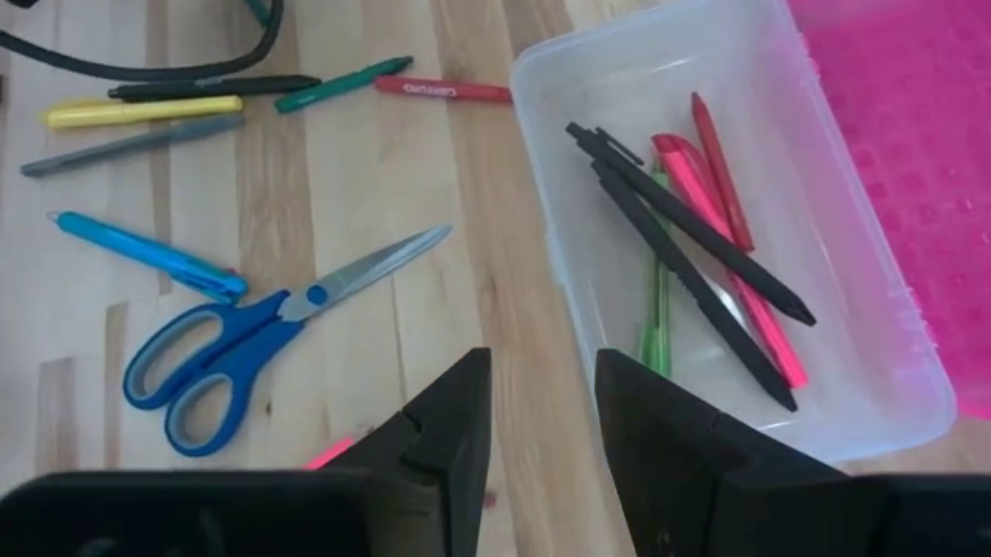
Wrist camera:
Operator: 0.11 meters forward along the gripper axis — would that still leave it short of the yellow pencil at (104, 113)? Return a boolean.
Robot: True
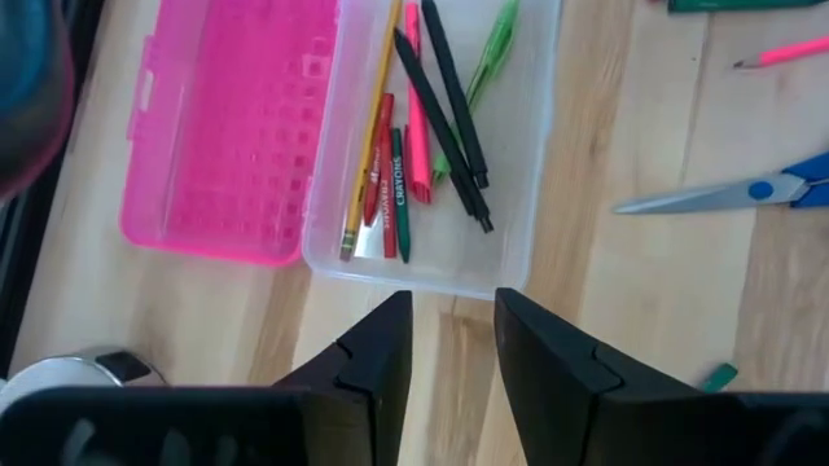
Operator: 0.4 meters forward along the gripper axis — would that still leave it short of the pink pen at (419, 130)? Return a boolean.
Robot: False
